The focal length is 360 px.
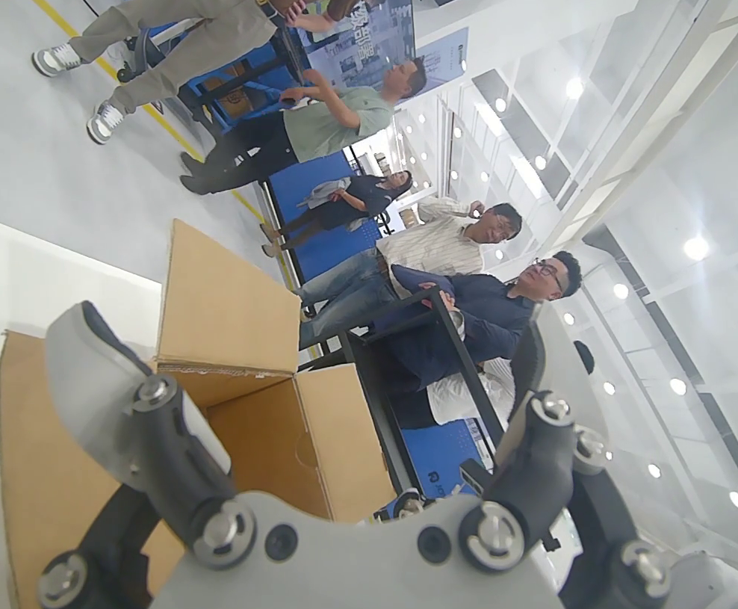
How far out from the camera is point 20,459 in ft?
0.896

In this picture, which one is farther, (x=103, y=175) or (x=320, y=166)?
(x=320, y=166)

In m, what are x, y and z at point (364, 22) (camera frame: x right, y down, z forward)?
(-0.029, -1.805, 2.175)

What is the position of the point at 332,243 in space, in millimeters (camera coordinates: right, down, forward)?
(-358, -584, 3446)

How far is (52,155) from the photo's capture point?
3.924 feet

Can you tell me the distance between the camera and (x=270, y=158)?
2097mm

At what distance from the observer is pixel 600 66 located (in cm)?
418.4

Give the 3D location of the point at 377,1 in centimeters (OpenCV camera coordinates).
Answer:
(5.6, -188.3, 209.7)

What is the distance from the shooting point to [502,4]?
3.007 metres

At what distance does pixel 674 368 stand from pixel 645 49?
4.229 m

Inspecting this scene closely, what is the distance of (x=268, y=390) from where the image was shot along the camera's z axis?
549 mm

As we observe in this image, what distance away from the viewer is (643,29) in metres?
3.679

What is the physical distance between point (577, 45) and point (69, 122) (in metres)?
5.111

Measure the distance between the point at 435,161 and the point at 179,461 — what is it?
6.527 m

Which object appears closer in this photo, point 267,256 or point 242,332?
point 242,332

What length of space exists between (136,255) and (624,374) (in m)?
6.712

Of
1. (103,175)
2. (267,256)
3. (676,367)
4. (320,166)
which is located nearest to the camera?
(103,175)

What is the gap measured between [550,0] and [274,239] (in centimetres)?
347.5

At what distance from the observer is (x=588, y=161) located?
4.810m

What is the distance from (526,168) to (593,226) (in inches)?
59.37

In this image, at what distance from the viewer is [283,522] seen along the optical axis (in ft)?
0.201

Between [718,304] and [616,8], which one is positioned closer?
[616,8]

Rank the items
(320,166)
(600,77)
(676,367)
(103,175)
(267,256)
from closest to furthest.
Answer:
(103,175) → (267,256) → (320,166) → (600,77) → (676,367)
